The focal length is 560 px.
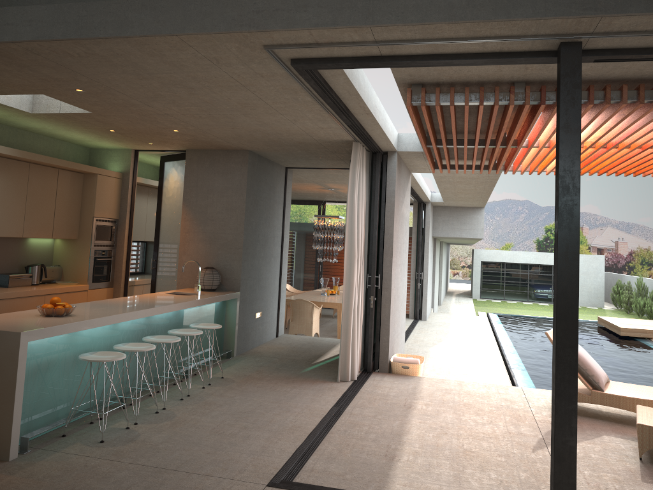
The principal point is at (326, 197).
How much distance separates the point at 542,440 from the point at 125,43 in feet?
15.8

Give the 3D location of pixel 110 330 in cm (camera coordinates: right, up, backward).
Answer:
(-206, -127, -537)

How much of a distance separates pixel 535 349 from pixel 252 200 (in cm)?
713

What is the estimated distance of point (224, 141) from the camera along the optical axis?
299 inches

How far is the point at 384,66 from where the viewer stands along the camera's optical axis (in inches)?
156

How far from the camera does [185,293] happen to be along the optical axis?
758 centimetres

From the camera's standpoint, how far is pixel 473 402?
6241mm

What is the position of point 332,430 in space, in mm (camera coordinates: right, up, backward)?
(54, -2088, -5046)

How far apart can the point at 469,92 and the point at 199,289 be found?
4.54 meters

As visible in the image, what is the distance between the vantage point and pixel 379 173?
7592mm

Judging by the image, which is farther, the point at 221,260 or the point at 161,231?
the point at 161,231

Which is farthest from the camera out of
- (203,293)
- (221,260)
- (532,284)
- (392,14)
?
(532,284)

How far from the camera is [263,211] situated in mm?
8871

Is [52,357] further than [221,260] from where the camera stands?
No

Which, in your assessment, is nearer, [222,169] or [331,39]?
[331,39]

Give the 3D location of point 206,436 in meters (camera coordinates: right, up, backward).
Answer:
(-0.99, -1.99, -4.68)

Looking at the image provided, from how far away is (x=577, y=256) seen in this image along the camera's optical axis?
3.33 metres

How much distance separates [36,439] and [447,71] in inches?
168

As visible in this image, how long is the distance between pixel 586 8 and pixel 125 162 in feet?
23.7

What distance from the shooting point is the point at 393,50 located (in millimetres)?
3764

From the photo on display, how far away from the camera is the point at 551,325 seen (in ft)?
52.4

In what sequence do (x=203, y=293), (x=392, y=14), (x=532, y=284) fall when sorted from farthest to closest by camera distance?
(x=532, y=284), (x=203, y=293), (x=392, y=14)

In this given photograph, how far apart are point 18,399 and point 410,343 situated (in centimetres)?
870
